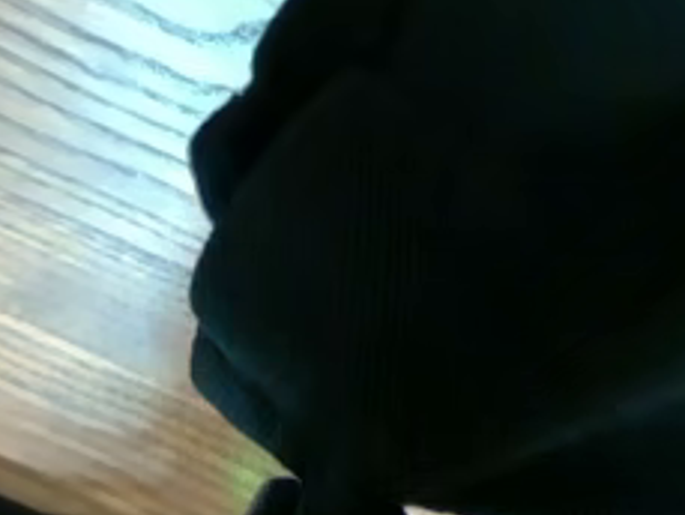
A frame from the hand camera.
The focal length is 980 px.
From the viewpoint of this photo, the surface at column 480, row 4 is 0.162 m away.
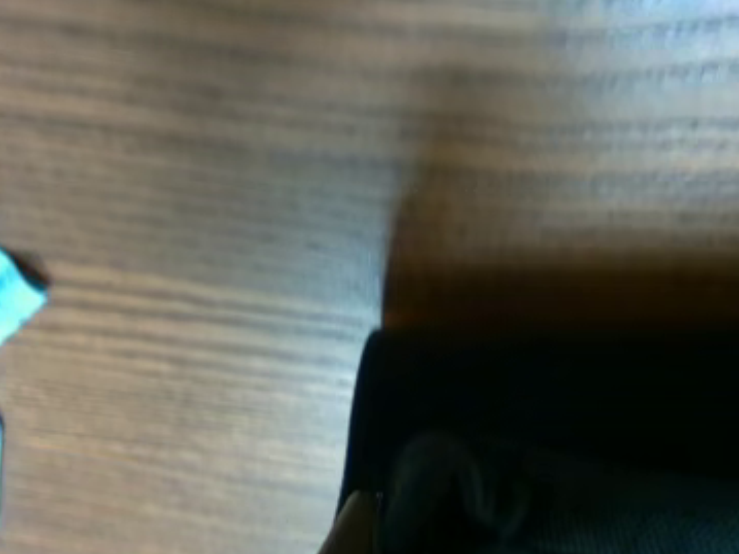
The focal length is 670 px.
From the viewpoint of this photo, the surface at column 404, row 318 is 0.171 m away.
